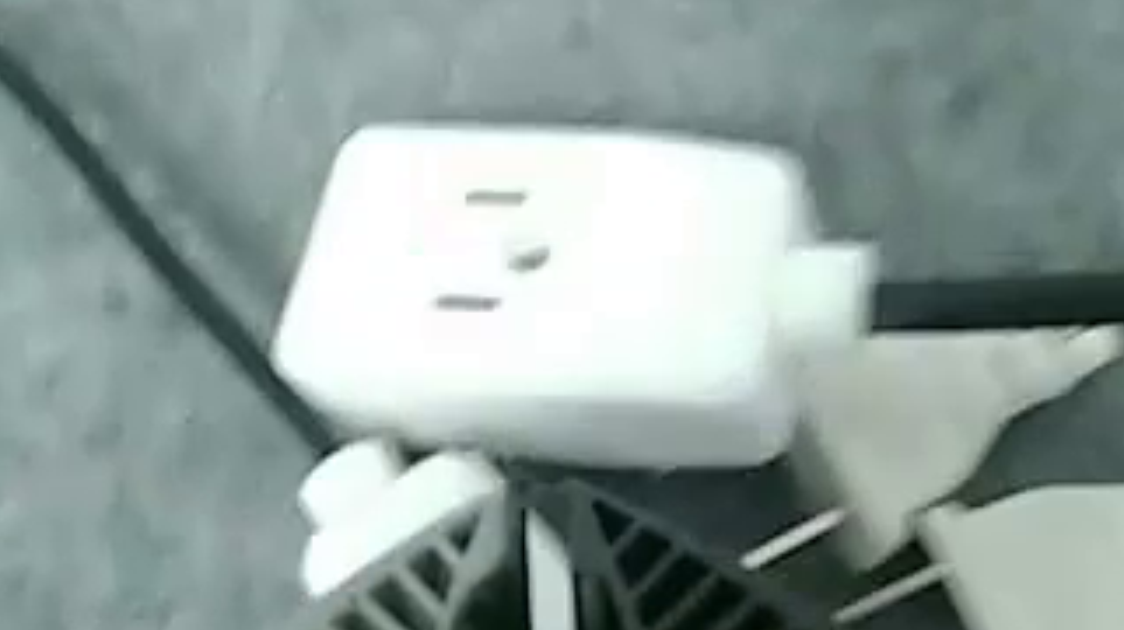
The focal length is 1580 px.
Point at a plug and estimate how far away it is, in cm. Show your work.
Position in the image: (544, 292)
Edge pixels: (298, 270), (867, 322)
Apparent size = √((867 - 298)² + (322 - 270)²) = 571 px
Real size ≈ 5.6 cm
Distance = focal length · real size / apparent size = 1580 · 5.6 / 571 = 15.5 cm
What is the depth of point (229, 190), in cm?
18.1
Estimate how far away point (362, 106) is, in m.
0.185
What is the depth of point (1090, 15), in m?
0.193
